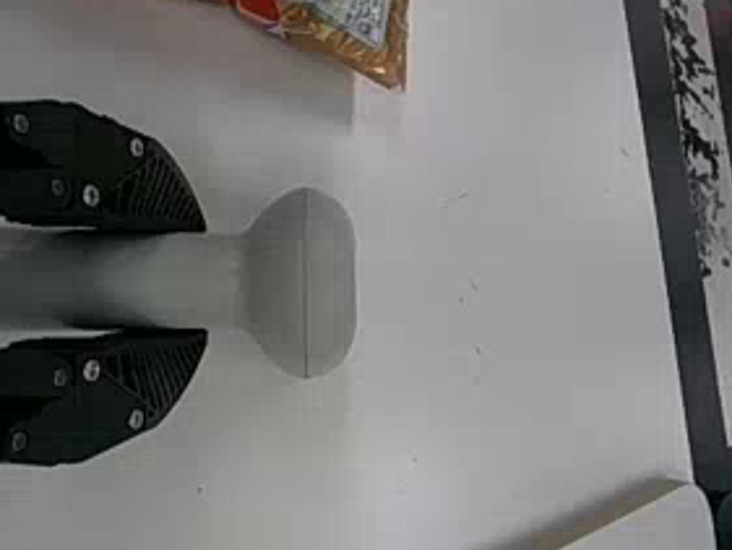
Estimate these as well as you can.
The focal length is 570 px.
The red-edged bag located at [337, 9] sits 0.24 m from the camera.
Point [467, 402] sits 0.30 m from the camera.
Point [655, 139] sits 1.99 m from the camera.
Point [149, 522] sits 0.21 m from the camera.
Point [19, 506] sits 0.19 m from the camera.
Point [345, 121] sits 0.29 m from the camera.
